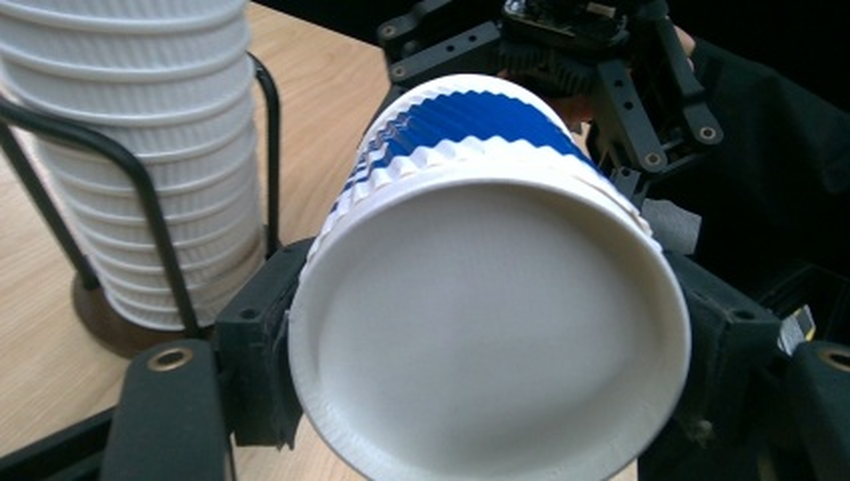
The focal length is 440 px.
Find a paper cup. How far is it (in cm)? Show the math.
Position in the image: (492, 335)
Endpoints: (300, 279), (671, 276)
Size in pixels = sqrt((671 - 300)^2 + (279 - 276)^2) = 371 px
Real size: about 5.6 cm
Distance = focal length * real size / size in pixels = 440 * 5.6 / 371 = 6.6 cm
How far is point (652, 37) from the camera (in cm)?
18.0
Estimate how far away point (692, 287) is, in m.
0.076
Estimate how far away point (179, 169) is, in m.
0.156
